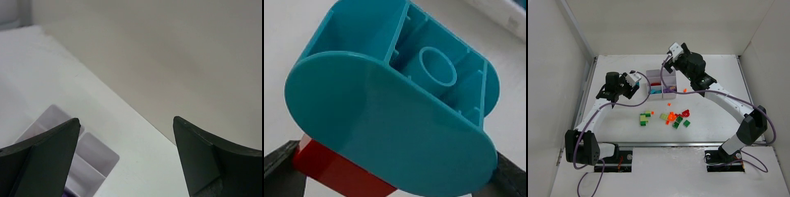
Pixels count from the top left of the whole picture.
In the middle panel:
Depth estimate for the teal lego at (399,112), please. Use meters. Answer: 0.101
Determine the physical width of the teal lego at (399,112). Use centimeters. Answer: 5.7
